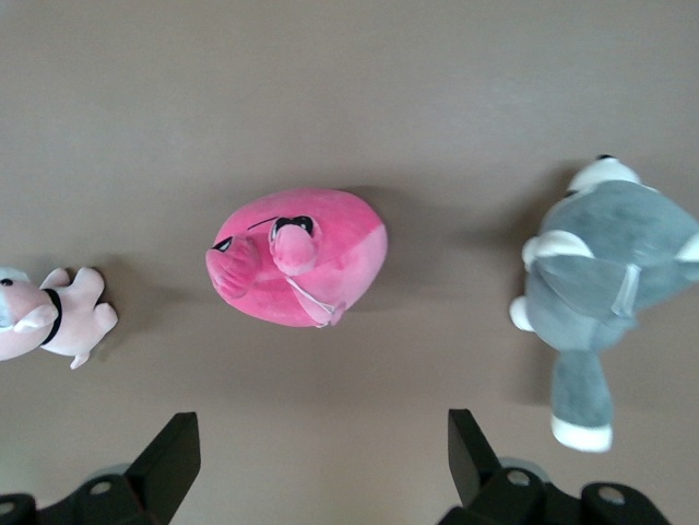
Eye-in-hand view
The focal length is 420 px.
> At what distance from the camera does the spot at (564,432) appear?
Approximately 16.0 inches.
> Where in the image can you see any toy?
(299,270)
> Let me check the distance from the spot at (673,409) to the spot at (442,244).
roughly 13.1 inches
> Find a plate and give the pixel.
I can't see the plate here.
